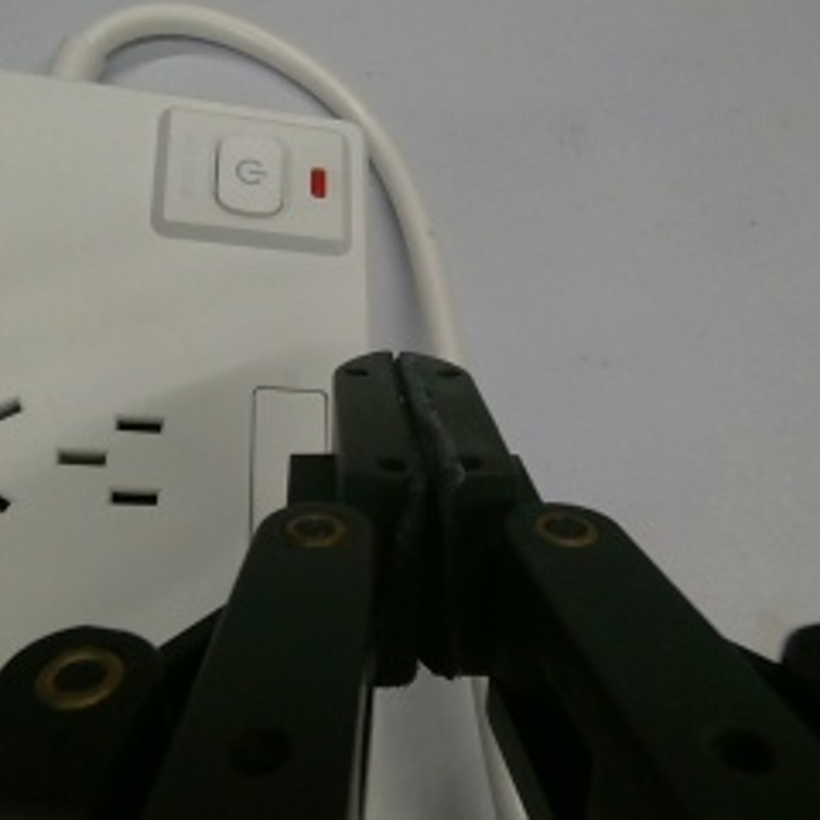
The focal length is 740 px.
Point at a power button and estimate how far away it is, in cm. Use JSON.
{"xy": [251, 155], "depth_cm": 14.7}
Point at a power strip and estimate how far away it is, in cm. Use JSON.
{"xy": [124, 329], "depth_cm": 13.5}
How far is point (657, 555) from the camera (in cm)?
17.5
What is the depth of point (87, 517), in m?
0.124
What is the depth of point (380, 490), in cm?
8.1
